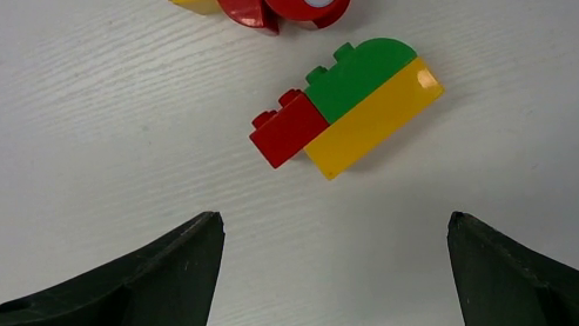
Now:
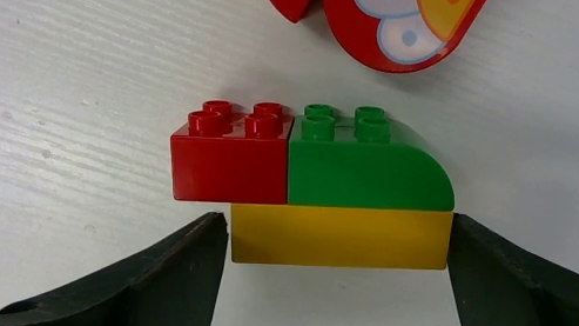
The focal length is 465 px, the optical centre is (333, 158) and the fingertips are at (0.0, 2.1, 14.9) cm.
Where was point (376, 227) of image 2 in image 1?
[383, 102]
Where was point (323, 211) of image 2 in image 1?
[349, 115]
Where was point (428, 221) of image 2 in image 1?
[409, 73]
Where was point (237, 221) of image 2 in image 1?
[312, 158]
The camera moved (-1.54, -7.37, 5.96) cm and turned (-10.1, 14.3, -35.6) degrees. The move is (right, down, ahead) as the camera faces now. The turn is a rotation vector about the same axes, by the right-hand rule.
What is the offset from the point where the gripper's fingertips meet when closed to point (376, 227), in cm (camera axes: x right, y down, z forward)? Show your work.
Match in image 1: (383, 102)
Lens distortion: small
Corrected for the turn = (383, 102) rotated by (10.1, -14.3, 35.6) degrees = (323, 27)
Shift in y = 27 − 227 = -200 px
Pixels from centre = 27 − 158 = -131 px
Depth = (focal length × move down − pixels from centre × move ahead) / shift = (465 × (-7.37) − (-131) × 5.96) / (-200) = (-3427.05 − (-780.76)) / (-200) = -2646.29 / (-200) = 13.2 cm
Right of the camera = (x − centre x) × depth / focal length = (376 − 333) × 13.2 / 465 = 1.2 cm
Down from the camera = (y − centre y) × depth / focal length = (227 − 158) × 13.2 / 465 = 2.0 cm
Offset = (right, down, depth) − fingertips = (1.2, 2.0, 13.2) − (0.0, 2.1, 14.9) = (1.2, -0.1, -1.7) cm
Is that point where the fingertips would close? maybe
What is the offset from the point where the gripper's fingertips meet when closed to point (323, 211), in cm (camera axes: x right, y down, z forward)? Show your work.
Match in image 1: (349, 115)
Lens distortion: small
Corrected for the turn = (349, 115) rotated by (10.1, -14.3, 35.6) degrees = (287, 16)
Shift in y = 16 − 211 = -195 px
Pixels from centre = 16 − 158 = -142 px
Depth = (focal length × move down − pixels from centre × move ahead) / shift = (465 × (-7.37) − (-142) × 5.96) / (-195) = (-3427.05 − (-846.32)) / (-195) = -2580.73 / (-195) = 13.2 cm
Right of the camera = (x − centre x) × depth / focal length = (323 − 333) × 13.2 / 465 = -0.3 cm
Down from the camera = (y − centre y) × depth / focal length = (211 − 158) × 13.2 / 465 = 1.5 cm
Offset = (right, down, depth) − fingertips = (-0.3, 1.5, 13.2) − (0.0, 2.1, 14.9) = (-0.3, -0.6, -1.7) cm
Is that point where the fingertips would close? maybe
